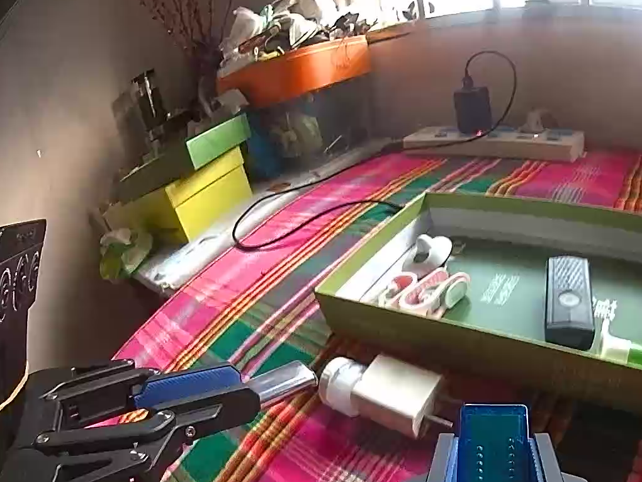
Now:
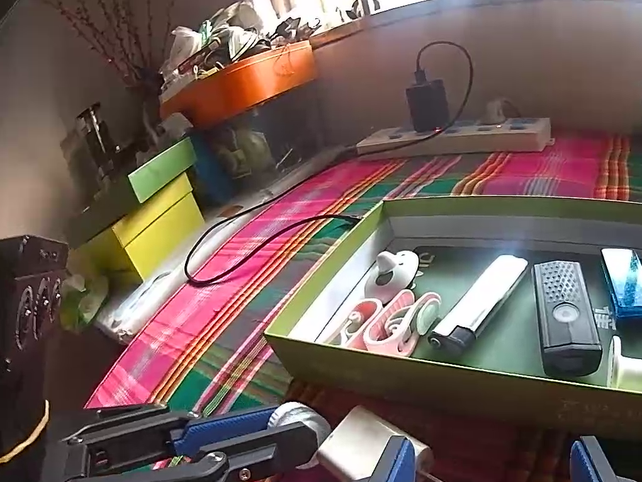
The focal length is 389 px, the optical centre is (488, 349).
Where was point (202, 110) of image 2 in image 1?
[259, 90]
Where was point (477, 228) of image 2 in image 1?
[506, 224]
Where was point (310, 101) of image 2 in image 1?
[363, 93]
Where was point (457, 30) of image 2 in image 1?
[505, 41]
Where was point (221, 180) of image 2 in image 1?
[272, 157]
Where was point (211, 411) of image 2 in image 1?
[252, 355]
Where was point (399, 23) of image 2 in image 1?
[452, 29]
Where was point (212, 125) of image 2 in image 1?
[268, 105]
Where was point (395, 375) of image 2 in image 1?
[423, 334]
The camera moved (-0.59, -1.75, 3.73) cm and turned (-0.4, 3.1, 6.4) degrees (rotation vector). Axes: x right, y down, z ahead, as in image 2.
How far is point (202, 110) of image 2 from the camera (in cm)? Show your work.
Match in image 1: (259, 90)
Lens distortion: too large to triangulate
Depth ≈ 38.5 cm
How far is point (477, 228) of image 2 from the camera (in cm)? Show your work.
Match in image 1: (506, 224)
Lens distortion: small
With the camera's turn undone = (506, 224) rotated by (0.4, -3.1, -6.4) degrees = (471, 221)
Shift in y = 221 - 228 = -7 px, too small to triangulate
Depth ≈ 26.9 cm
